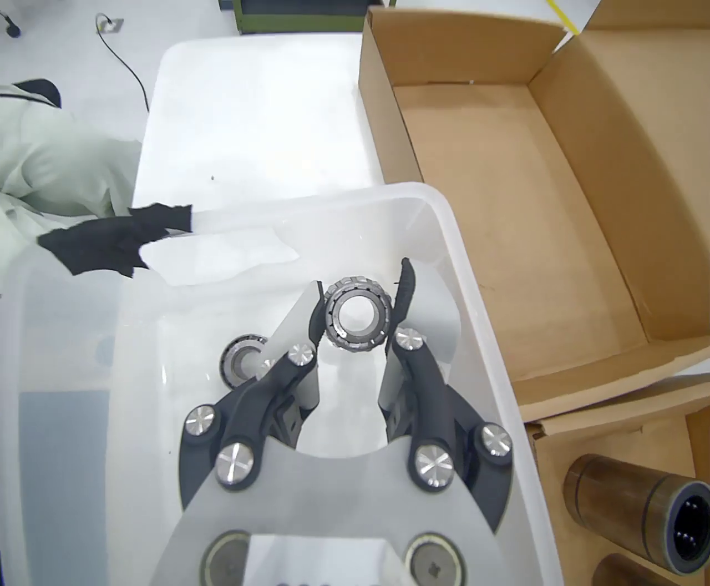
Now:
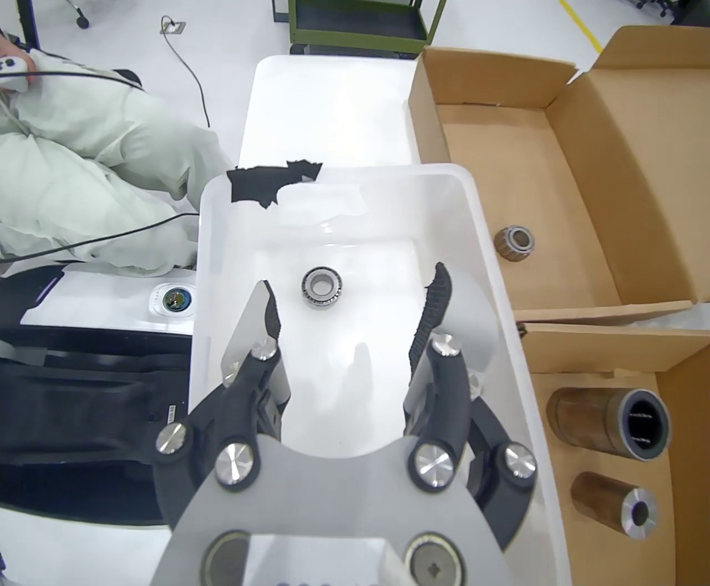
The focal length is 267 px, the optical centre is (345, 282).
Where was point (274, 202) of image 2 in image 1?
[140, 267]
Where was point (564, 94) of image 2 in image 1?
[551, 64]
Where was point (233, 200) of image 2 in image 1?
[74, 272]
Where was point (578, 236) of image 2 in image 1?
[585, 247]
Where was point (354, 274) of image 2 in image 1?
hidden
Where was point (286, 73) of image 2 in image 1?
[200, 62]
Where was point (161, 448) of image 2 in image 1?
on the gripper
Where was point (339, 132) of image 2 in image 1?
[270, 133]
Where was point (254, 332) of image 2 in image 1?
moved
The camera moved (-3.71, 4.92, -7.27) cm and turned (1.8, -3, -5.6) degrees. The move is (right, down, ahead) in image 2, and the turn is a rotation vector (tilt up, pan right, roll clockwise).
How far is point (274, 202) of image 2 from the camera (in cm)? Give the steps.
Same point in image 1: (140, 267)
Lens distortion: small
Corrected for the turn = (140, 267) rotated by (-1.8, 3, 5.6) degrees = (164, 257)
Shift in x = 164 - 274 = -110 px
Pixels from centre = 164 - 345 = -181 px
Depth = (focal length × move right - pixels from centre × move ahead) / shift = (267 × (-3.71) - (-181) × (-7.27)) / (-110) = (-990.57 - 1315.87) / (-110) = -2306.44 / (-110) = 21.0 cm
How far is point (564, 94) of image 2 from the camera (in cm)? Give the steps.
Same point in image 1: (551, 64)
Lens distortion: too large to triangulate
Depth by eye ≈ 32.3 cm
